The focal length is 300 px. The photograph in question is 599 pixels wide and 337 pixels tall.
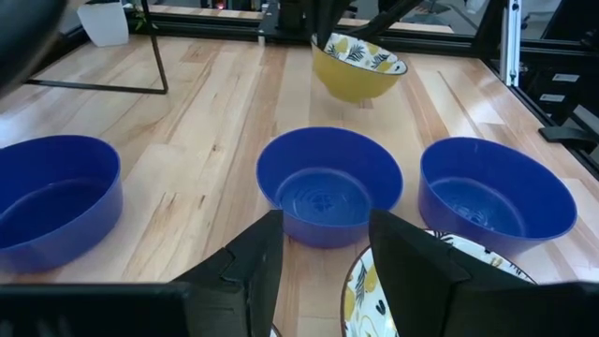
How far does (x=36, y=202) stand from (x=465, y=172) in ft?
1.33

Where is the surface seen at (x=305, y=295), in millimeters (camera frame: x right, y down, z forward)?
(3, 91, 223)

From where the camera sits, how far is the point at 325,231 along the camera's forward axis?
22.2cm

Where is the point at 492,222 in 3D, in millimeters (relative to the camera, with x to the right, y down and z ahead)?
(179, 47, 282)

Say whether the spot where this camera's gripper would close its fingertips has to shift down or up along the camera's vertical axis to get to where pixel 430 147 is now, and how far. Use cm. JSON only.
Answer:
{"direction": "up", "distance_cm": 4.2}

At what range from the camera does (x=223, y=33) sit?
579mm

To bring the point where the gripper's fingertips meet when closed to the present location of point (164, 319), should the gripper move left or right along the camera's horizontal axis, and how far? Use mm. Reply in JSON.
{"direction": "left", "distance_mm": 27}

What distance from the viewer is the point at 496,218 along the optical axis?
11.18 inches

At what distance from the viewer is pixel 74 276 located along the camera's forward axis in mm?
221

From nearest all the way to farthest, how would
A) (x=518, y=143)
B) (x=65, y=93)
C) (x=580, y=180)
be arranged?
(x=580, y=180)
(x=518, y=143)
(x=65, y=93)

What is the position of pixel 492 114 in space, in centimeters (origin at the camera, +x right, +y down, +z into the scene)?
(27.0, -8.1, 42.4)

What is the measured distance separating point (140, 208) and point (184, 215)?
42mm

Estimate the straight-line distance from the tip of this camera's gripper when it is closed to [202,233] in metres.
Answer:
0.18

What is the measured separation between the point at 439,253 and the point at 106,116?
1.383ft

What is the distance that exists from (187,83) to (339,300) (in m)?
0.38

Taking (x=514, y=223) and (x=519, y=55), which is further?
(x=519, y=55)

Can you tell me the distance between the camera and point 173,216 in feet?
0.88

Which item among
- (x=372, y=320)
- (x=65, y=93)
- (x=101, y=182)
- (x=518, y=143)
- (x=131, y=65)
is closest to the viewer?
(x=372, y=320)

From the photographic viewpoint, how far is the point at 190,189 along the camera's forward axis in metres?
0.29

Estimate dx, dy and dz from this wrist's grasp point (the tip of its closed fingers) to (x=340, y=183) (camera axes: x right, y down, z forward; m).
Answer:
(0.029, -0.008, 0.196)

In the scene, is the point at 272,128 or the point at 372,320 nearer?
the point at 372,320

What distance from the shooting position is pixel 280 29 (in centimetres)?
57.1

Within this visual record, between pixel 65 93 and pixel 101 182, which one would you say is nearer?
pixel 101 182

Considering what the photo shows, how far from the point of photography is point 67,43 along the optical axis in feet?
1.66

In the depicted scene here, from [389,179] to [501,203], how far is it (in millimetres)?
123

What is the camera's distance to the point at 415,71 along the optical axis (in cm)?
51.8

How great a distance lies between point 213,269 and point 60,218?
26.8cm
